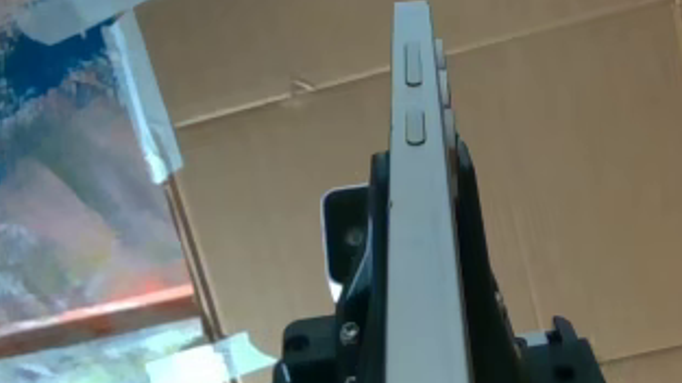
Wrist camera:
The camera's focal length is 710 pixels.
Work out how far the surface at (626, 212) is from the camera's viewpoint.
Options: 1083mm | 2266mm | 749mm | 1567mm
749mm

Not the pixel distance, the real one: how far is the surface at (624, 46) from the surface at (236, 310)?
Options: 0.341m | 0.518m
0.518m

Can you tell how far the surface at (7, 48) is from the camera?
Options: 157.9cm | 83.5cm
83.5cm

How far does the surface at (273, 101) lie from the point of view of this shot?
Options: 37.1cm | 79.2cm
79.2cm

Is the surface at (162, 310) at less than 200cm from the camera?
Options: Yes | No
Yes

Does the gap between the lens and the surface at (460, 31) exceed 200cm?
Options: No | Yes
No

